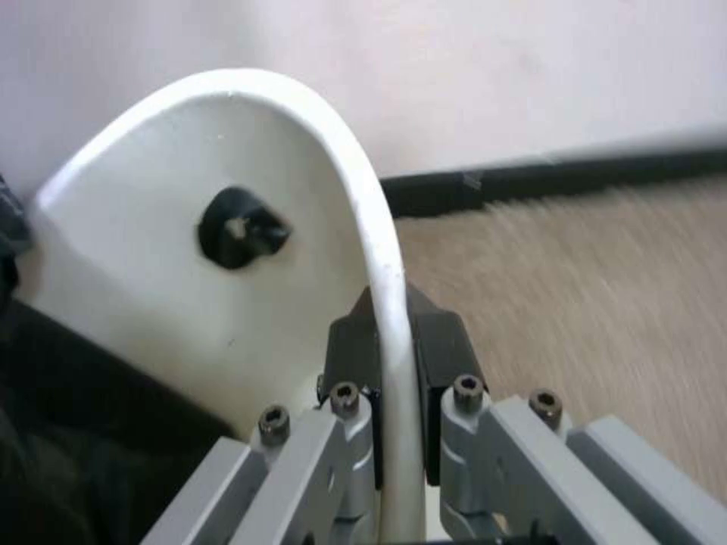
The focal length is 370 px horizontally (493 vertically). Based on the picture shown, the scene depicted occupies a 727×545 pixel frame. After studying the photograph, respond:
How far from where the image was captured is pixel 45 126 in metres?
0.433

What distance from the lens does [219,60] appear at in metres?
0.404

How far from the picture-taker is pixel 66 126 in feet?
1.449

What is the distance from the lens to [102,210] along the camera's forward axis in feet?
0.640

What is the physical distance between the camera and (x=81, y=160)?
187 millimetres

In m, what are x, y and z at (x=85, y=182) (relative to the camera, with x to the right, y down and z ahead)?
(-0.145, -0.035, 0.189)

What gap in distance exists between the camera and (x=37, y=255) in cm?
18.6

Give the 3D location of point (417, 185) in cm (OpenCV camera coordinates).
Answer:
(6.7, -8.3, 47.1)

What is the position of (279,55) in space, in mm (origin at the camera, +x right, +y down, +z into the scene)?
(-91, -172, 387)

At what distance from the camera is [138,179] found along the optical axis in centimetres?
19.2

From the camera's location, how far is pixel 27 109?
0.424 metres

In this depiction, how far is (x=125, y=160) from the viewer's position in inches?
7.36
